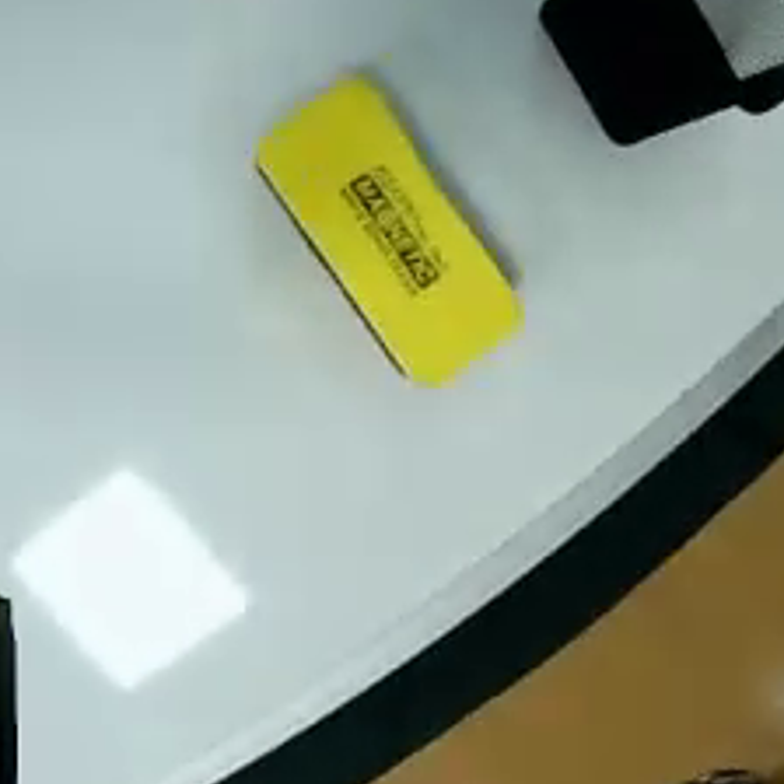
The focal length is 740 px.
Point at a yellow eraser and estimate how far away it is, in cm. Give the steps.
Position in the image: (337, 162)
Endpoints: (303, 105), (471, 358)
Size in the image = √((471 − 303)² + (358 − 105)²) = 304 px
True size ≈ 10.9 cm
Depth = focal length × true size / size in the image = 740 × 10.9 / 304 = 26.5 cm
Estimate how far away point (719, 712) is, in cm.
124.0
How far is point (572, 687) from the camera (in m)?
1.172
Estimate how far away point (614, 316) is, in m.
0.306
